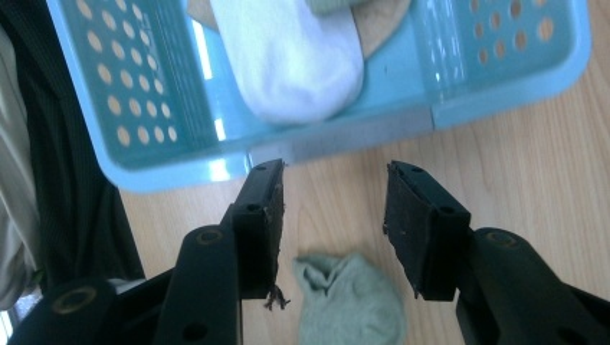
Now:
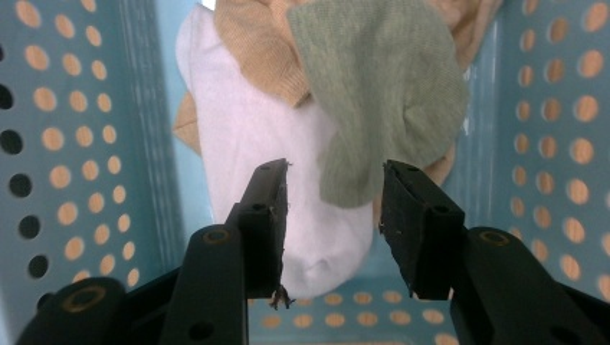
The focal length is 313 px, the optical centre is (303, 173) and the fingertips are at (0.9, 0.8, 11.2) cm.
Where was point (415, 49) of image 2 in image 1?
out of view
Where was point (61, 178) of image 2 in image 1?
[96, 44]
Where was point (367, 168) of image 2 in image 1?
out of view
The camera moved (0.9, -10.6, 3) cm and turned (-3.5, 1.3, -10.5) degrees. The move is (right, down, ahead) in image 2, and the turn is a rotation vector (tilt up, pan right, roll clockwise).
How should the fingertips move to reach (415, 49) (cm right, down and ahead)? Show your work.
In image 1: out of view, so can't triangulate
Estimated depth ~ 11.8 cm
Right of the camera = (x - centre x) * depth / focal length = (415 - 303) * 11.8 / 313 = 4.2 cm
Down from the camera = (y - centre y) * depth / focal length = (49 - 173) * 11.8 / 313 = -4.7 cm
Offset = (right, down, depth) - fingertips = (4.2, -4.7, 11.8) - (0.9, 0.8, 11.2) = (3.3, -5.5, 0.6) cm
Between the fingers? no
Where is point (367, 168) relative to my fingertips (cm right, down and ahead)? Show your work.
In image 1: out of view, so can't triangulate
Estimated depth ~ 11.8 cm
Right of the camera = (x - centre x) * depth / focal length = (367 - 303) * 11.8 / 313 = 2.4 cm
Down from the camera = (y - centre y) * depth / focal length = (168 - 173) * 11.8 / 313 = -0.2 cm
Offset = (right, down, depth) - fingertips = (2.4, -0.2, 11.8) - (0.9, 0.8, 11.2) = (1.5, -1.0, 0.6) cm
Between the fingers? maybe
